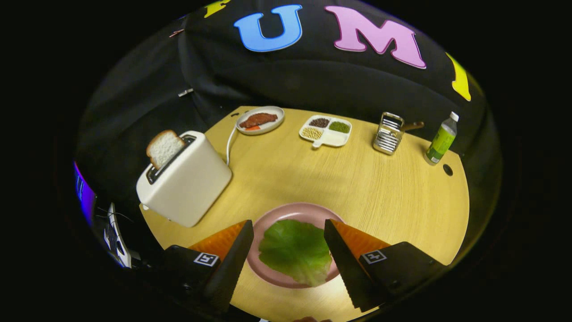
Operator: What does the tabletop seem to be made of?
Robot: Light-coloured wood or wood laminate
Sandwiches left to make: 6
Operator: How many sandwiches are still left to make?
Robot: There are 6 sandwiches left to make.
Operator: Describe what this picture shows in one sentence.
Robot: An open gripper is over a table with a lettuce leaf on a pink plate, a white toaster holding bread, a plate of reddish-brown food, a divided white dish, a metal rack and a green-labelled bottle, with colourful letters on a dark backdrop behind.
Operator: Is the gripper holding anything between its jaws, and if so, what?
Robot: No, the jaws are open and aren't gripping anything.
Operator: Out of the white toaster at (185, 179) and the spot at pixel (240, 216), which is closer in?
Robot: The white toaster at (185, 179)
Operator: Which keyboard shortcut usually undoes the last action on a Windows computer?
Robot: Ctrl+Z
